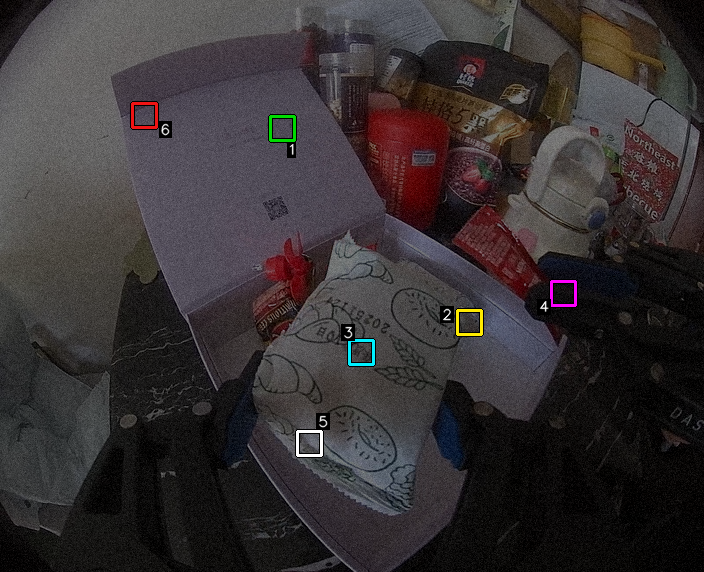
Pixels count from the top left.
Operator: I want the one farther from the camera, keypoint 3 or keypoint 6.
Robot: keypoint 6
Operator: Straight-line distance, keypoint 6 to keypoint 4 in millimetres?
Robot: 355 millimeters
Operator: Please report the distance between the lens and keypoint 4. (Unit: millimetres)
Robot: 83 millimeters
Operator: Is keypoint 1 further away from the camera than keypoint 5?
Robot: yep
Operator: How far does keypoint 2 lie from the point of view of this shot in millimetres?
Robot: 97 millimeters
